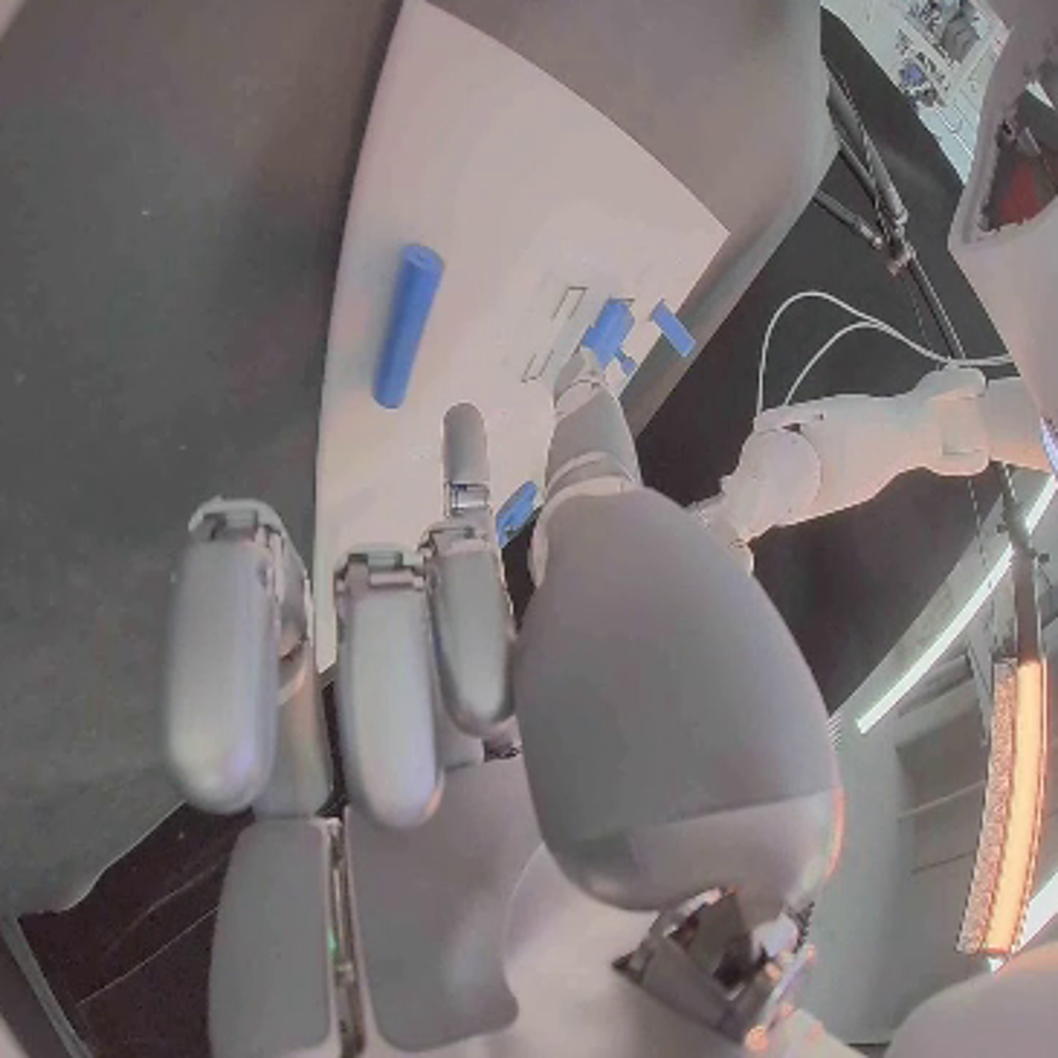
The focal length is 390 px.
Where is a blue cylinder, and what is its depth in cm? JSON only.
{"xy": [421, 271], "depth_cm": 10.5}
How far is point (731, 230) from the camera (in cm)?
33.2
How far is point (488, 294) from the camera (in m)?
0.159
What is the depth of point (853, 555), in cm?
91.3
